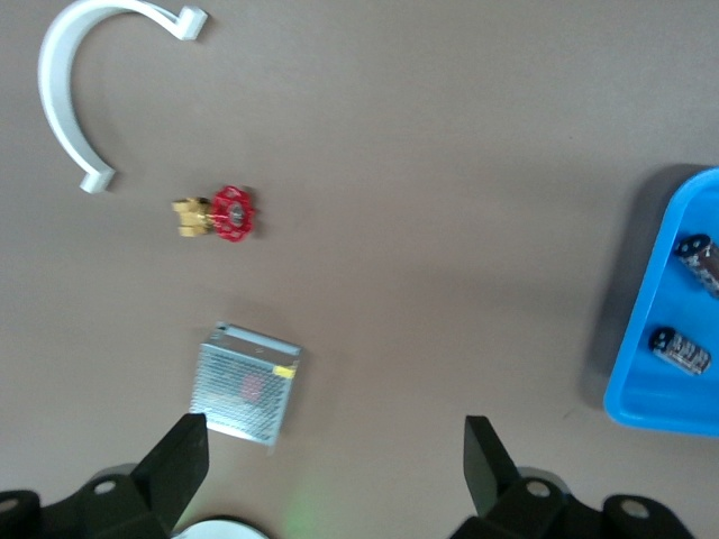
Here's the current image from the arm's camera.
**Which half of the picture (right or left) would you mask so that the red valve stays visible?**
Right

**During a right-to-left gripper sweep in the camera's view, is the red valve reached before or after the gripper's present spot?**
After

